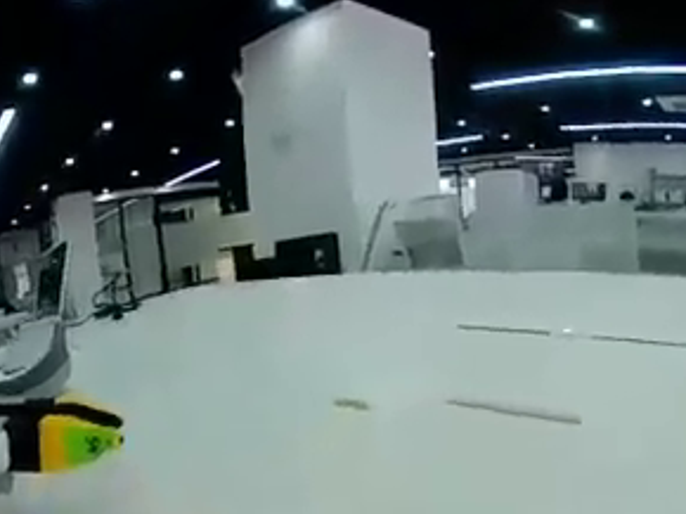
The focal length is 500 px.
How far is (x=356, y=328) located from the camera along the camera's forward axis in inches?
27.20

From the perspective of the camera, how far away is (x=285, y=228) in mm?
3569

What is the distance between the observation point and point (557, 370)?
1.295ft

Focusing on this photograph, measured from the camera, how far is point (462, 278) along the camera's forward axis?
3.543ft

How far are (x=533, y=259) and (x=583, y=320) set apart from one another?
0.81m

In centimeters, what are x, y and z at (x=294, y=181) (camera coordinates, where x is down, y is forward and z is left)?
(-53.8, 348.3, 35.0)

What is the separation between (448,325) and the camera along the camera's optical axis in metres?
0.62

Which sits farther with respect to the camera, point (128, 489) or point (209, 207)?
point (209, 207)

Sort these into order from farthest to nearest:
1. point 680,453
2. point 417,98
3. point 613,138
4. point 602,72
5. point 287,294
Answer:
point 613,138 → point 602,72 → point 417,98 → point 287,294 → point 680,453

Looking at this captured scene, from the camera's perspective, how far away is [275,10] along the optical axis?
11.245 ft

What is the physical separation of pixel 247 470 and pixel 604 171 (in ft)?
20.72

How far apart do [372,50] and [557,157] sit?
3.38 m

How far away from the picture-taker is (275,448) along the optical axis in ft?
1.05

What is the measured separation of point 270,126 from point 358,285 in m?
2.66

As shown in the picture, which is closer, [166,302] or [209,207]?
[166,302]

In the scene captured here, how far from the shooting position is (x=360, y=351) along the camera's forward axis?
54.8cm

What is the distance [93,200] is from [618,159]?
677.1cm

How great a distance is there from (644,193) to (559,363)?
6.05 m

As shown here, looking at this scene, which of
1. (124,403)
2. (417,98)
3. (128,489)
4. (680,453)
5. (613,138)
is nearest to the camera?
(680,453)

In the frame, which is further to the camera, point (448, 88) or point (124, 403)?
point (448, 88)

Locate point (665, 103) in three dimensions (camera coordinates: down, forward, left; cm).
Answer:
(-215.9, 500.6, -368.8)

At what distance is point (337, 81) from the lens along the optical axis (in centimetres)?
317.6

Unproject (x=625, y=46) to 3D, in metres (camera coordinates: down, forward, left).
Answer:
(-2.314, 4.131, -2.573)
